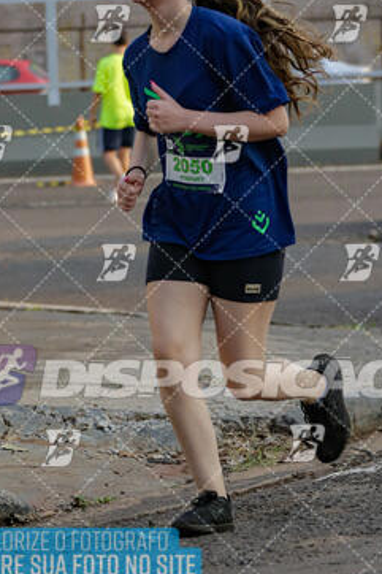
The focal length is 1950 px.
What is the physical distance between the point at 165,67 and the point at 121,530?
147cm

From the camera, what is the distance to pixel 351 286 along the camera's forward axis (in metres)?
12.9

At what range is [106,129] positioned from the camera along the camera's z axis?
67.3ft

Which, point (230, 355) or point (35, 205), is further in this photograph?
point (35, 205)

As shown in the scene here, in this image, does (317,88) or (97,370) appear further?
(97,370)

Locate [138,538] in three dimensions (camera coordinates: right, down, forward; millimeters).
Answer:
(-162, 779, 6033)

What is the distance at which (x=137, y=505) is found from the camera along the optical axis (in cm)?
676

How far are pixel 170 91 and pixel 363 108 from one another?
20018 millimetres

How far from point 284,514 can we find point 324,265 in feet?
26.5

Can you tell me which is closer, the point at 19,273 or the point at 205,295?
the point at 205,295

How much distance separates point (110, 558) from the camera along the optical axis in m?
5.69

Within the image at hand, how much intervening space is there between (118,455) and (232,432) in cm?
65

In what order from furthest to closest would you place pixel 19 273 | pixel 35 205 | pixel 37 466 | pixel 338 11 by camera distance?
pixel 338 11, pixel 35 205, pixel 19 273, pixel 37 466

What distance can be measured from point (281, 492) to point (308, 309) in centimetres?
515

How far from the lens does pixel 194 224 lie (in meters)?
6.03

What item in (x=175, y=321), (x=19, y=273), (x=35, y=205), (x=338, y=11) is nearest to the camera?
(x=175, y=321)

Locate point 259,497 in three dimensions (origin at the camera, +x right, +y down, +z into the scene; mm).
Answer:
(236, 729, 6745)

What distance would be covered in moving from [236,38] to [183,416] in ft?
3.87

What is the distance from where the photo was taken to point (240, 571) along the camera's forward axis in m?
5.46

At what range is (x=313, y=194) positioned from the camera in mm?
20406

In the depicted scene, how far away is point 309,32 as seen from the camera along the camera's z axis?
6.42 m

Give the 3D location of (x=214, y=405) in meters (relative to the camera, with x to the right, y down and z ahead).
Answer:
(0.10, 0.50, 8.25)

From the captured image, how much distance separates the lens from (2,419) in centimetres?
786
